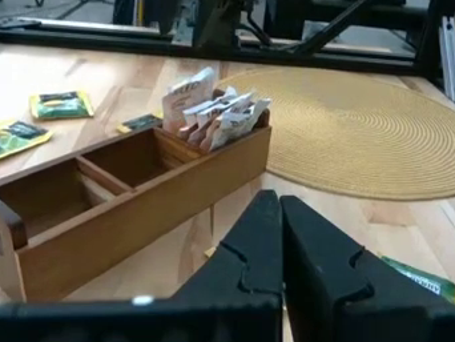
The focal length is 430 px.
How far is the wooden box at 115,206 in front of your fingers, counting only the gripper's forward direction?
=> The wooden box at 115,206: 14.9 centimeters.
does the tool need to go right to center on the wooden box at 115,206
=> No
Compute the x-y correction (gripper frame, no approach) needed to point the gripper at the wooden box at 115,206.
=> The gripper should go 9.4 centimeters to the left and 8.1 centimeters down.
